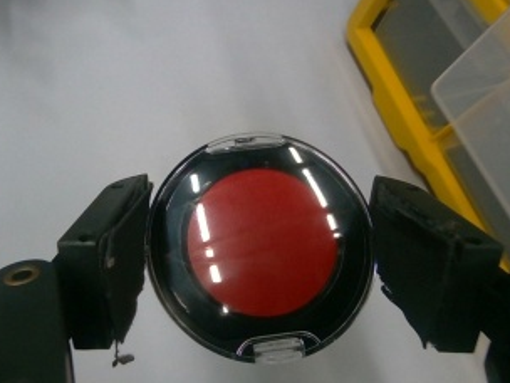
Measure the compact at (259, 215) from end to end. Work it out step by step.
True size ≈ 5.1 cm
Endpoints: (259, 135), (259, 360)
Apparent size = 360 - 135 = 225 px
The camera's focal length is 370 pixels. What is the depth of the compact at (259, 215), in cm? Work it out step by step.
Distance = focal length × true size / apparent size = 370 × 5.1 / 225 = 8.4 cm
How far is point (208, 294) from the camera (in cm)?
7.8
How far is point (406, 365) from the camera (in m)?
0.24
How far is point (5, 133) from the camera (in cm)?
26.1
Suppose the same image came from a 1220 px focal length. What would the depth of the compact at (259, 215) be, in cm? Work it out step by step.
Distance = focal length × true size / apparent size = 1220 × 5.1 / 225 = 27.7 cm
